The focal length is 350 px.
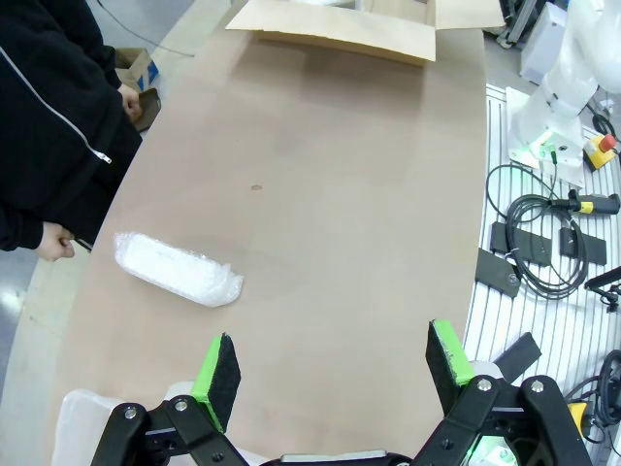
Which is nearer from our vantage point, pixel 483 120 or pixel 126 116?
pixel 483 120

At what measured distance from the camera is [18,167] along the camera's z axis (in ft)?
1.43

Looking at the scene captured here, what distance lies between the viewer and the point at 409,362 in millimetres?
453

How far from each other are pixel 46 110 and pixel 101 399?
1.506 feet

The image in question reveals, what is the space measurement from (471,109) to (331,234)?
0.37 metres

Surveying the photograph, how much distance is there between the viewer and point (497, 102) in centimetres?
76.8

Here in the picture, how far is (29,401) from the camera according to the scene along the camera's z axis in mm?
1160

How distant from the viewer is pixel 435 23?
528 millimetres

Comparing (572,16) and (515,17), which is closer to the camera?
(572,16)

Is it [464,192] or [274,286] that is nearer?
[274,286]

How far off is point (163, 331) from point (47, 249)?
34.6 cm

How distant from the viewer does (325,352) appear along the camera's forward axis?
0.46m

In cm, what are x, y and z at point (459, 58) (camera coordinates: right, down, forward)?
(31.5, -37.6, 62.8)

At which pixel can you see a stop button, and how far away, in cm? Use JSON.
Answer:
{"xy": [600, 150], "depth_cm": 65.9}

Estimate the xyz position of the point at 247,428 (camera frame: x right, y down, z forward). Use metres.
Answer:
(-0.085, 0.262, 0.427)

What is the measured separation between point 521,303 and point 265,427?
0.54 m

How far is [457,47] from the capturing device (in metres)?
0.64

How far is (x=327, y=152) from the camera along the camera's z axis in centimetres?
55.6
